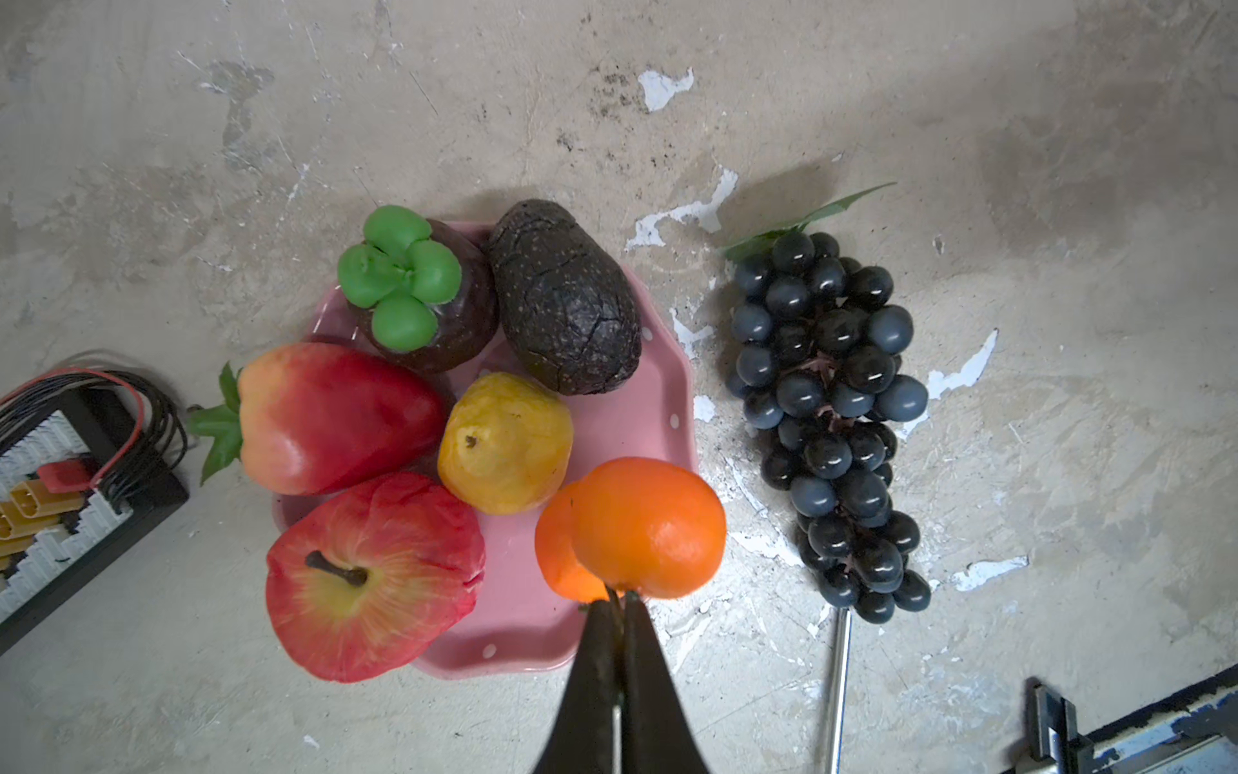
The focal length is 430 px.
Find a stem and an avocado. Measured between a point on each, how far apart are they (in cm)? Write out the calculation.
Stem: pixel (315, 560), depth ≈ 13.9 cm
Avocado: pixel (569, 315), depth ≈ 16.0 cm
Gap across the image ≈ 11.0 cm
Depth gap = 16.0 - 13.9 = 2.1 cm
Straight-line distance = √(gap across the image² + depth gap²) = √(11.0² + 2.1²) = 11.2 cm
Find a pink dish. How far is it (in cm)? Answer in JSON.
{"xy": [522, 627], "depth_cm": 20.8}
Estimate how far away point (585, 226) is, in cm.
22.9
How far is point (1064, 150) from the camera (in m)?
0.239
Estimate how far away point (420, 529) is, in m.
0.154
